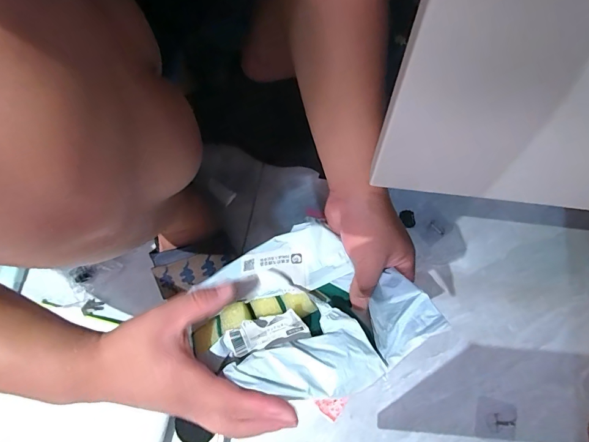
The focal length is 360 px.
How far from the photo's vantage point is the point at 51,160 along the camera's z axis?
0.490 ft

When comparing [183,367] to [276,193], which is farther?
[276,193]

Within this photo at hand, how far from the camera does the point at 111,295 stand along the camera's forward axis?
23.67 inches

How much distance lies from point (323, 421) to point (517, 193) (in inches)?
16.34

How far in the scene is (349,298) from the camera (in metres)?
0.40

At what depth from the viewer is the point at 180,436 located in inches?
20.45

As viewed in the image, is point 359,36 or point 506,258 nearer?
point 359,36

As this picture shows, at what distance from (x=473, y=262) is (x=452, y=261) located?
34 mm

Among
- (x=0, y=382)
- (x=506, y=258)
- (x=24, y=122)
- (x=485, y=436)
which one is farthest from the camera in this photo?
(x=506, y=258)

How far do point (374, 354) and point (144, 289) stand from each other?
0.43 meters

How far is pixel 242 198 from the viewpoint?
0.66m

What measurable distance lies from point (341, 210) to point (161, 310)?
0.19 meters

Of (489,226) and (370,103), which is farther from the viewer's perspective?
(489,226)

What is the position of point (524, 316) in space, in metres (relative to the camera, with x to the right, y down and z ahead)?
(0.362, 0.150, 0.553)

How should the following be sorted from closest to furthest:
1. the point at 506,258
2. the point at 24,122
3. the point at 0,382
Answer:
1. the point at 24,122
2. the point at 0,382
3. the point at 506,258

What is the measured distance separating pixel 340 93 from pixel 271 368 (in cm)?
26.2

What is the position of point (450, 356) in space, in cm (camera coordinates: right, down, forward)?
(24.1, 20.9, 54.9)

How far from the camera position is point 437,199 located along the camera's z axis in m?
0.63

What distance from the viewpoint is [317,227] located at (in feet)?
1.32

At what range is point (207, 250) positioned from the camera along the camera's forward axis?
0.55 m

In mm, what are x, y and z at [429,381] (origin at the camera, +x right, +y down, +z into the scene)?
(205, 243, 540)

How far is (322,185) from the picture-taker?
0.65 metres

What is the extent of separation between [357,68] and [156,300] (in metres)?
0.47
